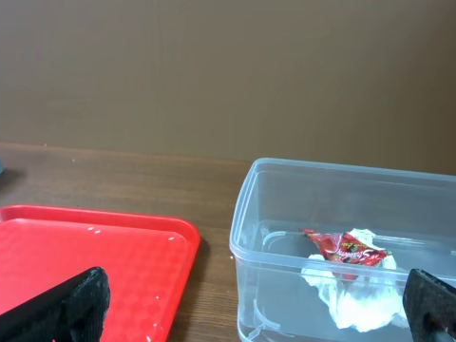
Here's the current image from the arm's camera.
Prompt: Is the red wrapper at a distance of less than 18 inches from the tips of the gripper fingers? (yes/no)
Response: Yes

